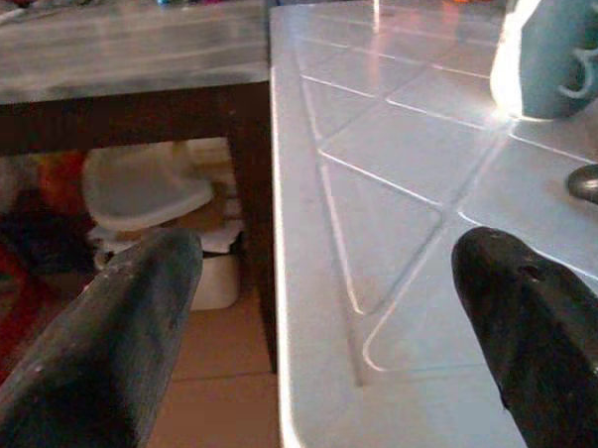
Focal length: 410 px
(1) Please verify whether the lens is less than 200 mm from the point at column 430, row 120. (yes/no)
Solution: No.
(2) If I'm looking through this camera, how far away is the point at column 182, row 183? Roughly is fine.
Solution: Approx. 953 mm.
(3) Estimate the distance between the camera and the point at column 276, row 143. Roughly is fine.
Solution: Approx. 291 mm.
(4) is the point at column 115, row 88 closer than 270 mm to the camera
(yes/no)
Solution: No.
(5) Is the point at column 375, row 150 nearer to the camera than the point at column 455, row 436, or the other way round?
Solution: The point at column 455, row 436.
